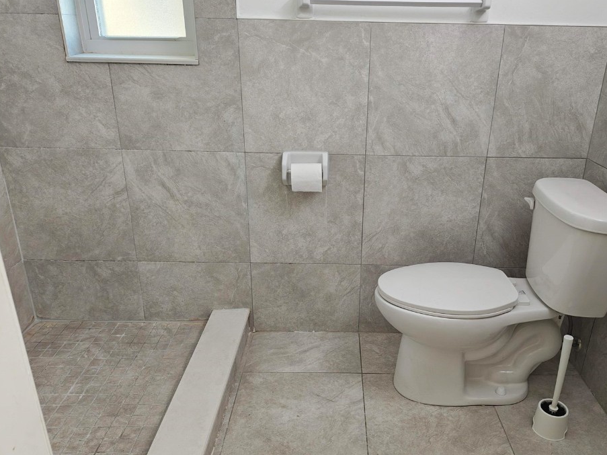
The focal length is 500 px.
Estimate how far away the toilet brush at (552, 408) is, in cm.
158.1
